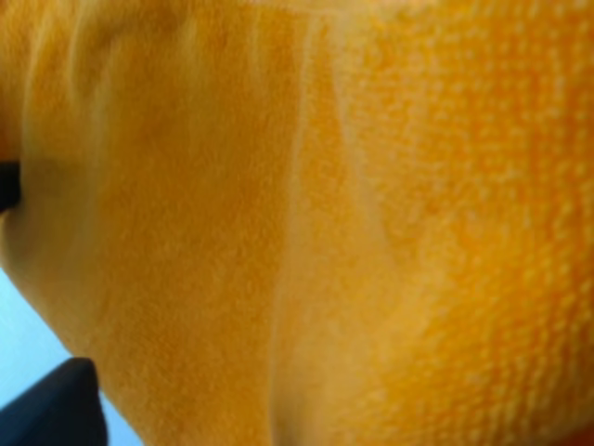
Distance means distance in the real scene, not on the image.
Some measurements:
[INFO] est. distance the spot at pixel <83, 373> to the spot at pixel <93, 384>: 5 millimeters.
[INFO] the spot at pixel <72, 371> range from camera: 108 millimeters.
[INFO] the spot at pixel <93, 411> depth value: 111 millimeters.
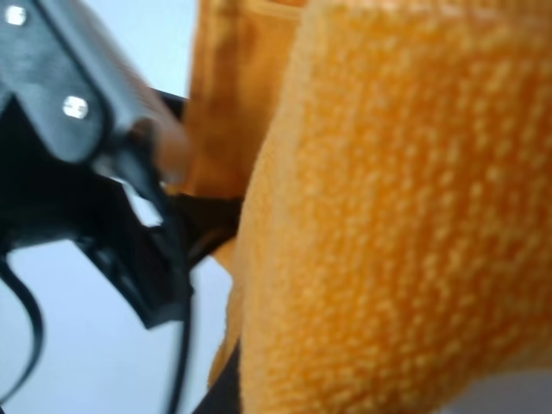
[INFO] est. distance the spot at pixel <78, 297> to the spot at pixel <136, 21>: 239 millimeters.
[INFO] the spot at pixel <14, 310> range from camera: 565 millimeters.
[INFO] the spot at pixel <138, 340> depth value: 395 millimeters.
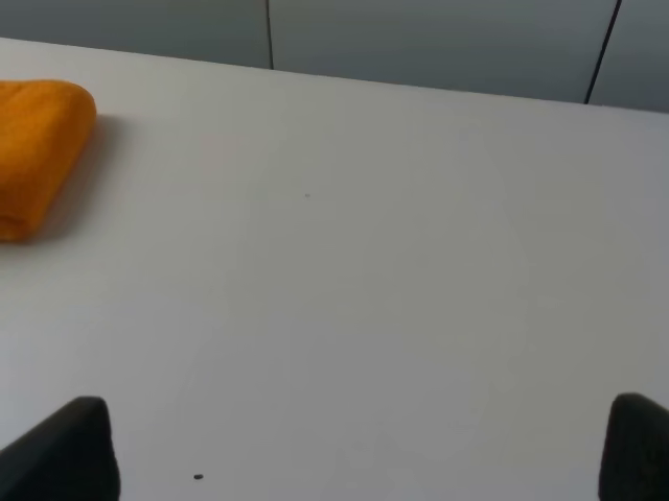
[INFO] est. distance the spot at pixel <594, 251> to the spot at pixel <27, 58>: 622 millimeters.
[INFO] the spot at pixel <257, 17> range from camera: 785 millimeters.
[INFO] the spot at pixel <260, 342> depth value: 443 millimeters.
